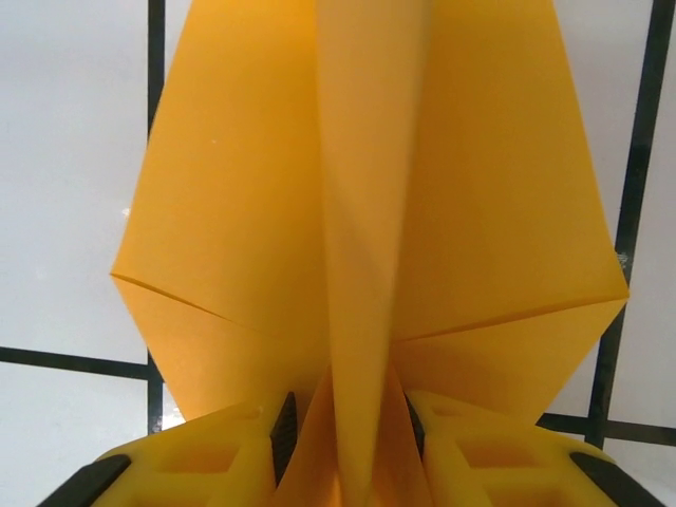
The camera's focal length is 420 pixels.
Input: Let me know whether point (228, 173) is farther from the camera than 200 mm. Return a boolean.
Output: false
Input: Estimate the camera's range to point (470, 275).
Output: about 84 mm
Input: How far back from the lens is point (555, 201)?
Output: about 80 mm
Input: Tell me which of point (404, 451) and point (166, 327) is more distant from the lens.
Output: point (166, 327)
